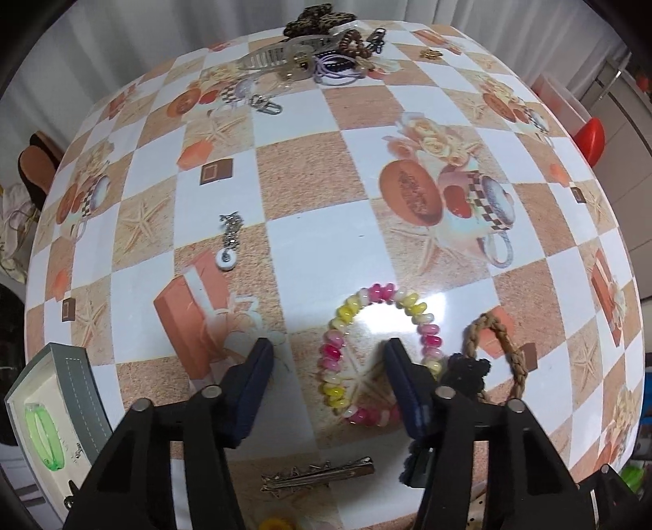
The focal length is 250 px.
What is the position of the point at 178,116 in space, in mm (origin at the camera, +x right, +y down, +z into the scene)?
(-150, -162, 179)

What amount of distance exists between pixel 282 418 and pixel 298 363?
32mm

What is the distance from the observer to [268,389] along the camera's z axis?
0.394 ft

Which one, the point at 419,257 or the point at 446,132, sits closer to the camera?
the point at 419,257

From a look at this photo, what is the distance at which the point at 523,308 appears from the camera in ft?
0.428

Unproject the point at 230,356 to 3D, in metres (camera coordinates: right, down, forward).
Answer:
(-0.053, 0.042, 0.124)

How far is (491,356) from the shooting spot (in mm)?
123

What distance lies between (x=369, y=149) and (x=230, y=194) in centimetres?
10.2

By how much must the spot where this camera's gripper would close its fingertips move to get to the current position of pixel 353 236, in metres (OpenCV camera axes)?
(0.014, -0.059, 0.012)

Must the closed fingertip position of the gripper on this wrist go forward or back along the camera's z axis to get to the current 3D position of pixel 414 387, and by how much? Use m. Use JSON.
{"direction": "back", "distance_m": 0.050}

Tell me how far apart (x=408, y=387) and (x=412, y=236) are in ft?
0.297

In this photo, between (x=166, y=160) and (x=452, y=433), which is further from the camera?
(x=166, y=160)

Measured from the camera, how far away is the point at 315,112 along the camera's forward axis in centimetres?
17.3

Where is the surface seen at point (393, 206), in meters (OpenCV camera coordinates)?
(0.040, -0.045, 0.148)

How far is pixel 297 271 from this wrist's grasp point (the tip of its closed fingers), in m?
0.042

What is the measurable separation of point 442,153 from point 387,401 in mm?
176

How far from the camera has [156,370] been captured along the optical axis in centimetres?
12.0

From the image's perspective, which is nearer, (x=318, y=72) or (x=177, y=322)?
(x=177, y=322)

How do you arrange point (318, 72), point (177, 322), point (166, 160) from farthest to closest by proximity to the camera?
point (318, 72), point (166, 160), point (177, 322)

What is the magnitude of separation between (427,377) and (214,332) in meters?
0.109

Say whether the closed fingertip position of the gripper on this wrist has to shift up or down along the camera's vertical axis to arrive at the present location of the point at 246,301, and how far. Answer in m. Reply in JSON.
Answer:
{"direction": "up", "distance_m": 0.022}

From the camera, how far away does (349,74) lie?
7.51 inches

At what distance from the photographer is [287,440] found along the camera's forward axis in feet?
0.369

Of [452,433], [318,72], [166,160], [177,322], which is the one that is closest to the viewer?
[452,433]

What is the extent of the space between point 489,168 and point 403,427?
0.648 ft

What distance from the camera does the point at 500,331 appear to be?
4.90 inches

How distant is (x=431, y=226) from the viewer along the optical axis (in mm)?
144
